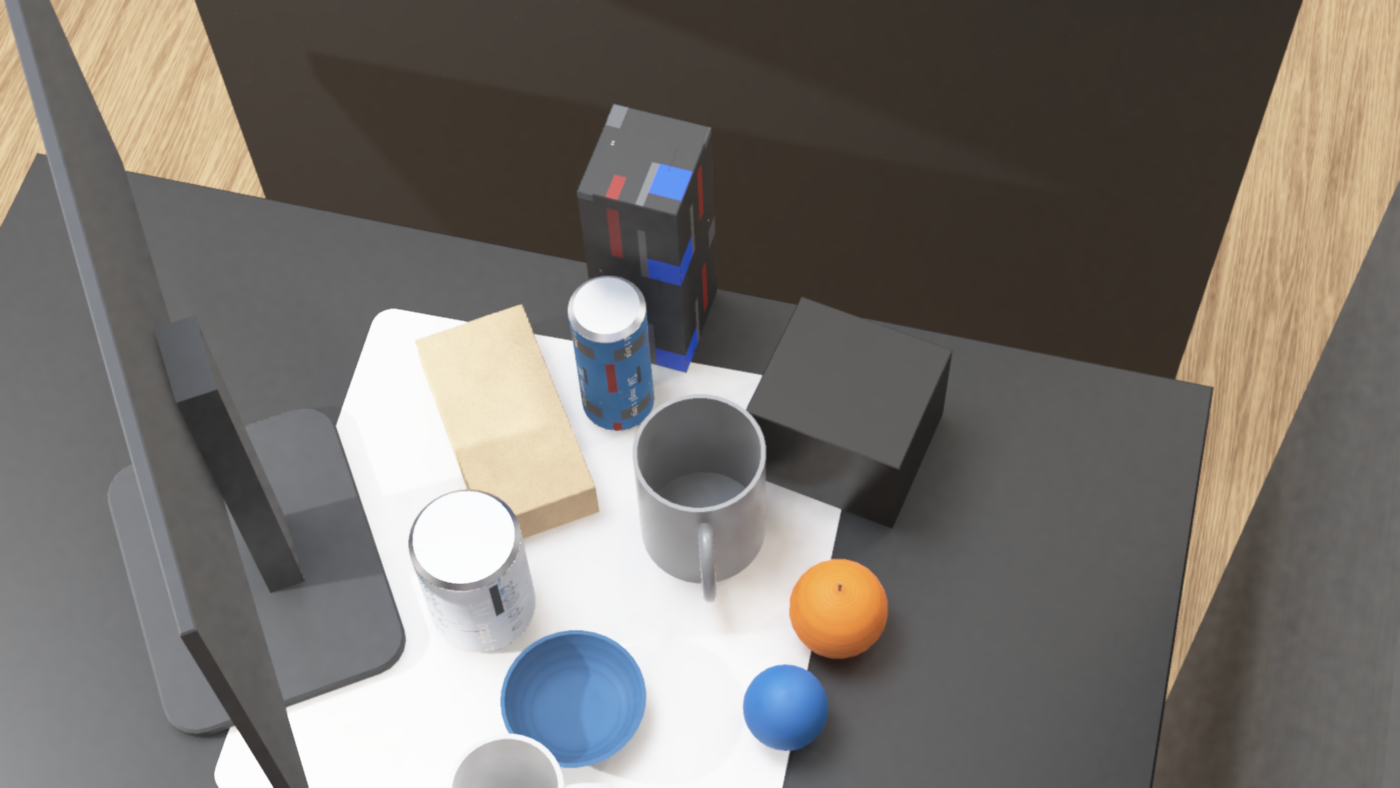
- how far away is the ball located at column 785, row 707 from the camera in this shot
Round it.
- The depth is 1.4m.
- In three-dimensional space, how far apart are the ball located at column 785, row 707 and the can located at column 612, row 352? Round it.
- My estimate is 0.3m.
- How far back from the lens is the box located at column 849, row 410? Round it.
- I'd say 1.4m.
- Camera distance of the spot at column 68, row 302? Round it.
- I'd say 1.6m.
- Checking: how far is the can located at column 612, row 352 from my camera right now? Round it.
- The can located at column 612, row 352 sits about 1.4m away.
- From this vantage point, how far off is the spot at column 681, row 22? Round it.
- I'd say 1.8m.
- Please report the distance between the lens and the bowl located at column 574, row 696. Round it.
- About 1.4m.
